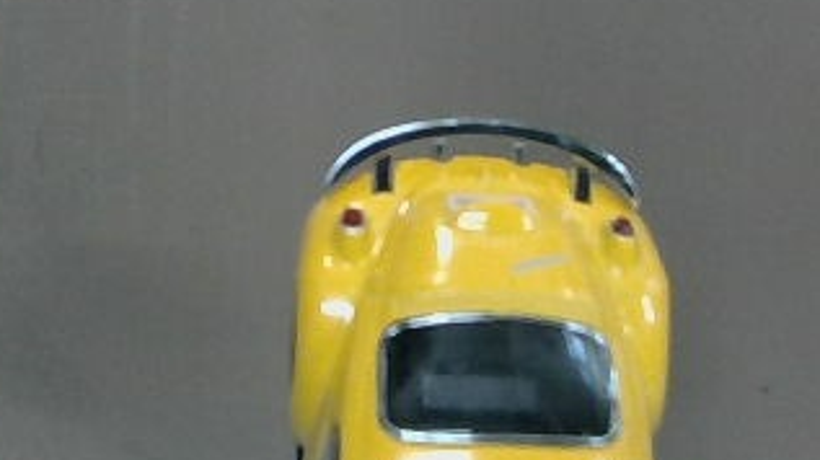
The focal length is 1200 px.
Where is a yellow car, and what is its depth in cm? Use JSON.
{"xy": [482, 334], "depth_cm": 13.8}
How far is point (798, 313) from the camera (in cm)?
23.6
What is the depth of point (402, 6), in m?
0.219
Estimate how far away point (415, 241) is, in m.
0.145
